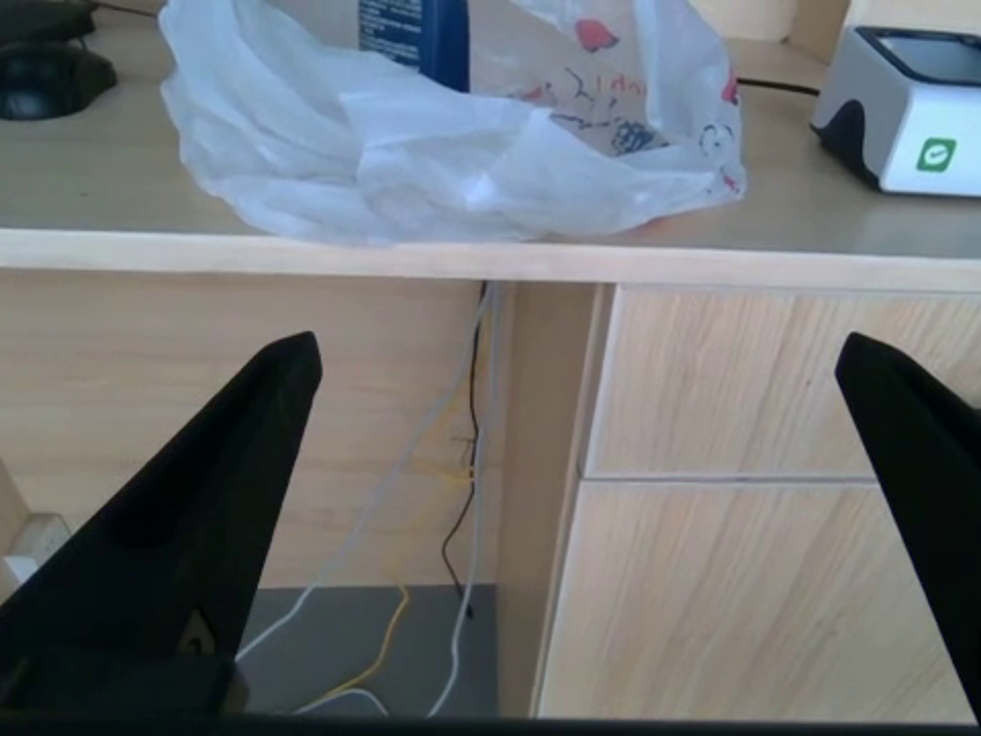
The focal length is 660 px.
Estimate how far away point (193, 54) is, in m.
0.289
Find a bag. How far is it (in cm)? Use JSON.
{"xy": [454, 123], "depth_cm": 20.3}
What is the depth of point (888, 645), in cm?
49.9
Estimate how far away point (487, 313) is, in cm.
82.4
